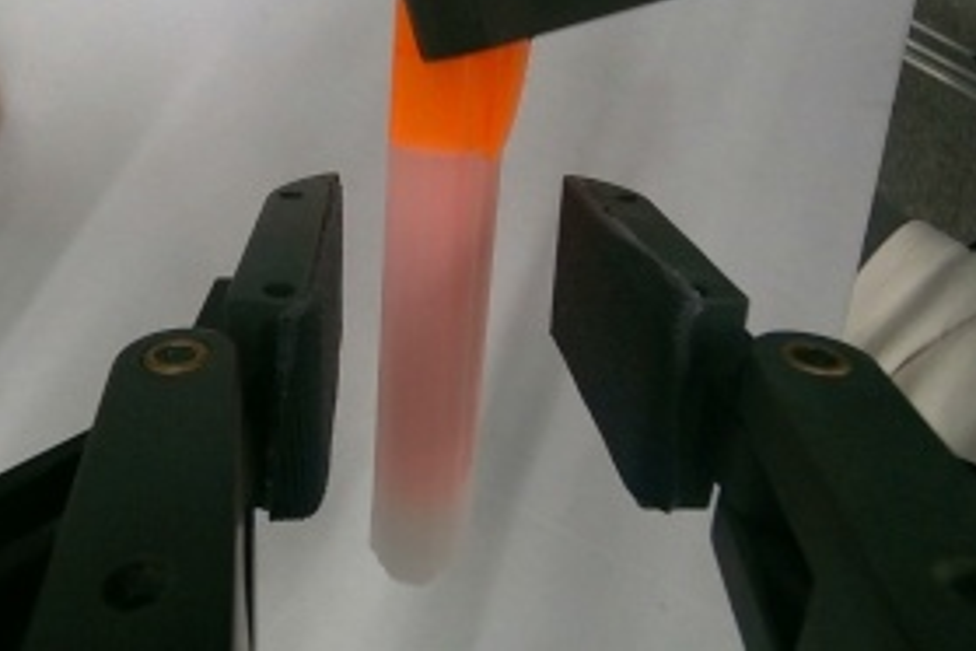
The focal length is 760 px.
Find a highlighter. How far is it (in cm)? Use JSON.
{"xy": [456, 96], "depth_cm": 9.8}
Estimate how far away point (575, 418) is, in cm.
20.7
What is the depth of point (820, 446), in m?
0.062
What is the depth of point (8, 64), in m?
0.213
